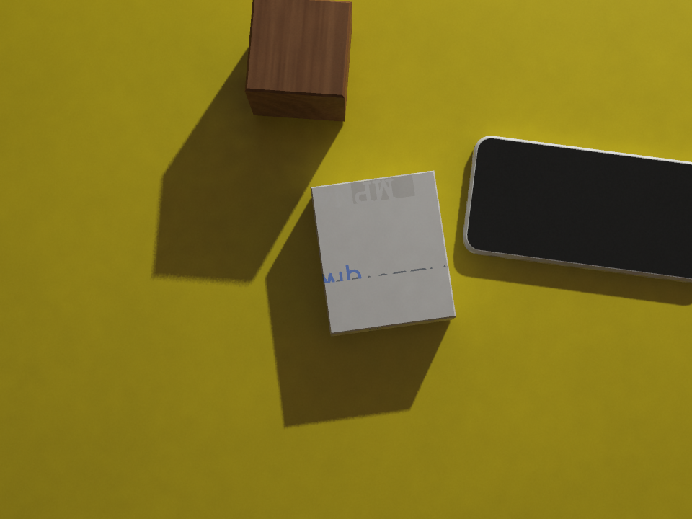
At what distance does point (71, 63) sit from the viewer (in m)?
0.628

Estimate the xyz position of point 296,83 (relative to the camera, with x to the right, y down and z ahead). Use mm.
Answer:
(-27, -96, 570)

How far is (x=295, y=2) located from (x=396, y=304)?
0.579ft

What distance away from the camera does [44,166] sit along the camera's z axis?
0.621 meters

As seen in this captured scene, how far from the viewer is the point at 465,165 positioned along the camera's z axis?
0.620 meters

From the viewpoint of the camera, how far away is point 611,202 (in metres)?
0.609

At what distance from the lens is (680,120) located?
0.623 metres

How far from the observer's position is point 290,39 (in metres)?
0.573

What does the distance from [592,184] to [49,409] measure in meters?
0.342

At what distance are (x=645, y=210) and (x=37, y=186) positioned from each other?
35.9cm

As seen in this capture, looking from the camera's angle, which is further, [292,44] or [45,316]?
[45,316]

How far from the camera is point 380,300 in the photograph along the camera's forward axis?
1.911 ft

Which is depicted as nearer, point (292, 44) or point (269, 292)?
point (292, 44)

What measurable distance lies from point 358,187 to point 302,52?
8.1 cm

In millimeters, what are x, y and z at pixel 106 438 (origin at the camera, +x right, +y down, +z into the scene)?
(-139, 104, 602)

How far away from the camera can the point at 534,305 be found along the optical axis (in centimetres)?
61.0
